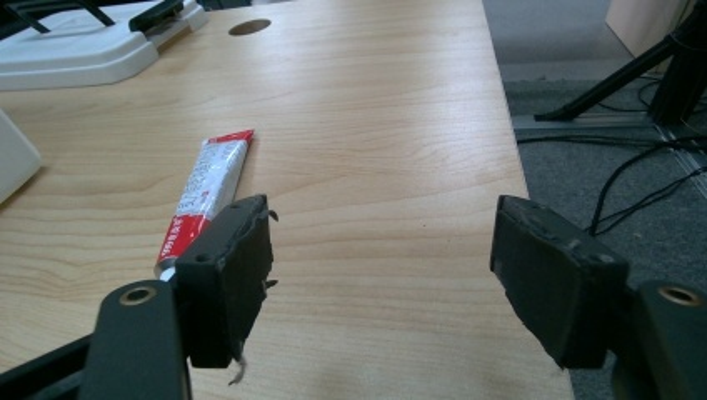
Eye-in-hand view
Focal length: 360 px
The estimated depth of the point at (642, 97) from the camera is 1324 millimetres.
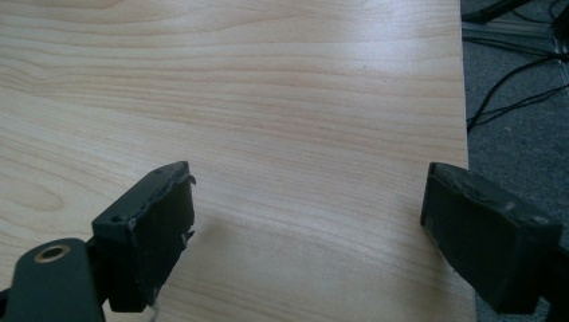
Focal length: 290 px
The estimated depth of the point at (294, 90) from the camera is 136 millimetres.
